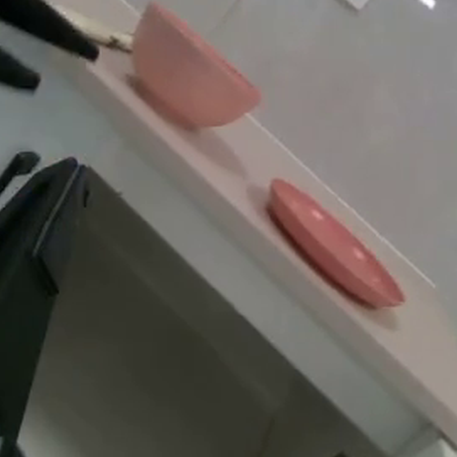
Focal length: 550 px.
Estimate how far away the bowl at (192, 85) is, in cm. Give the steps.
Actual size: about 12.9 cm
Endpoints: (135, 34), (232, 120)
Size in pixels = sqrt((232 - 135)^2 + (120 - 34)^2) = 130 px
Distance = focal length * actual size / size in pixels = 550 * 12.9 / 130 = 54.6 cm
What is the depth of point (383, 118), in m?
1.026
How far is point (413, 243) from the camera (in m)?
1.024
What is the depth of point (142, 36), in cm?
53.4
